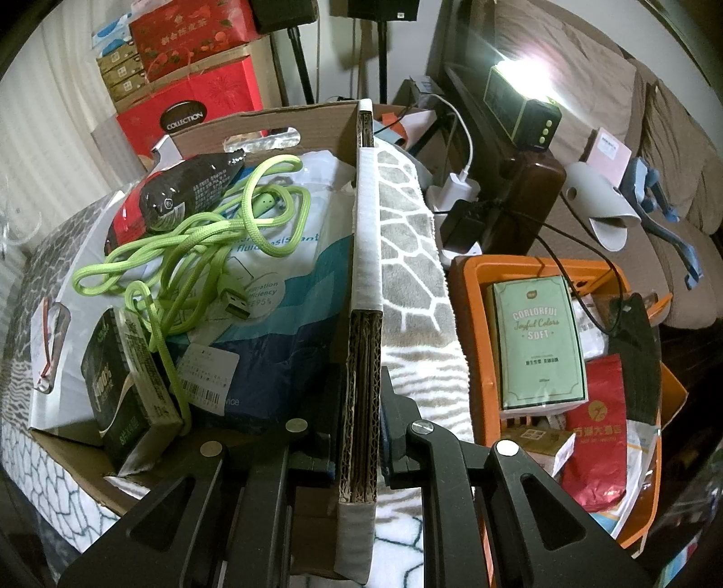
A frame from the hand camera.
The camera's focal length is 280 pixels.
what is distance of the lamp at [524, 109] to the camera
roughly 22.9 cm
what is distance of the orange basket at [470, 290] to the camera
roughly 23.0 cm
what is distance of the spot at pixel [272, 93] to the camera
roughly 60.0 cm
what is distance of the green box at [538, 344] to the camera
roughly 19.6 cm
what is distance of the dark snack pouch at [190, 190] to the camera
roughly 13.5 cm
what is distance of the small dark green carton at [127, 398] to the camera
roughly 8.2 cm
